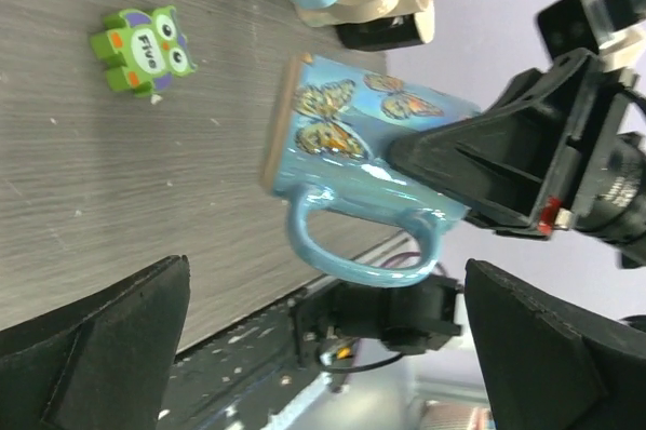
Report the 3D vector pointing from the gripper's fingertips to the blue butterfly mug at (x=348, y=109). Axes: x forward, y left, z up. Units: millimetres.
82, -10, 69
